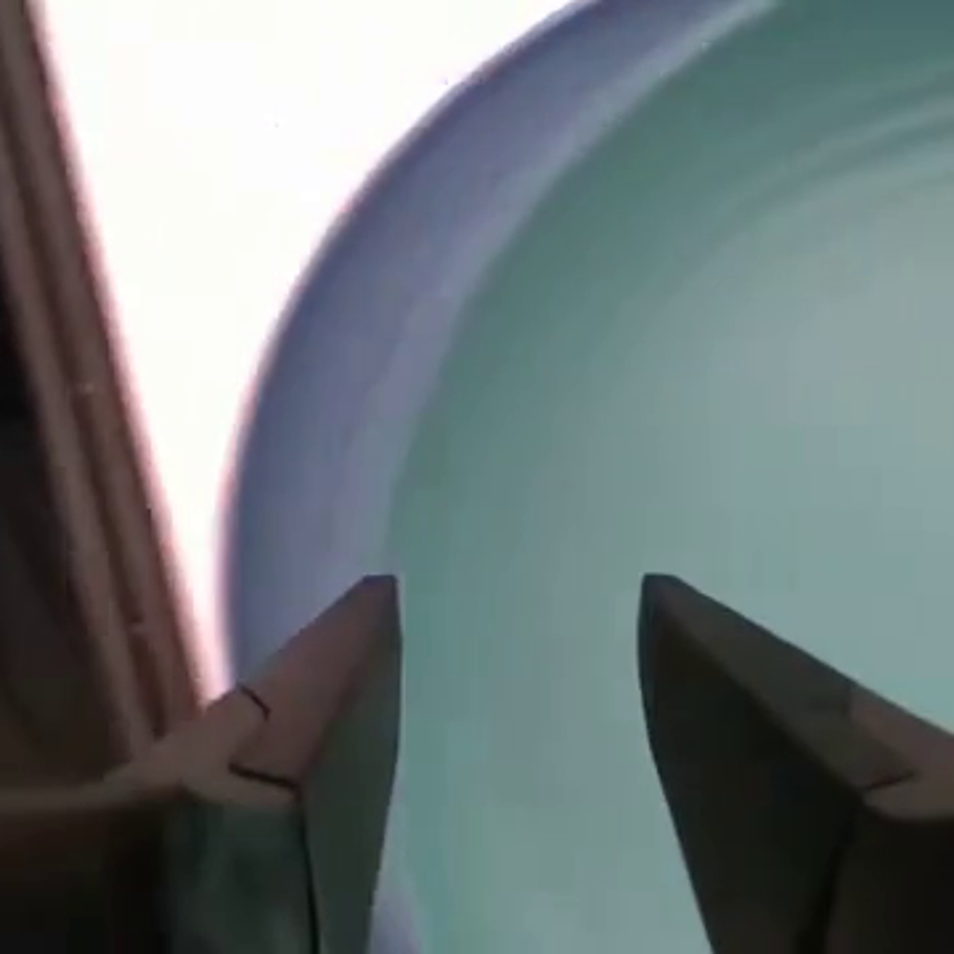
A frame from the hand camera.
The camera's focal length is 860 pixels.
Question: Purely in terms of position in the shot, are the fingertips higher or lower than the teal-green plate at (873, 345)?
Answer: lower

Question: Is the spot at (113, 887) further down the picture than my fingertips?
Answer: yes

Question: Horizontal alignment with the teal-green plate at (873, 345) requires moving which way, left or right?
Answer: right

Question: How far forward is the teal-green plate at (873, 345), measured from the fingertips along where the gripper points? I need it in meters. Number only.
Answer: 0.076

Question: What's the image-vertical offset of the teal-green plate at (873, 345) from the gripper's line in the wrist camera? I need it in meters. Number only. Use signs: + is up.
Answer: +0.020

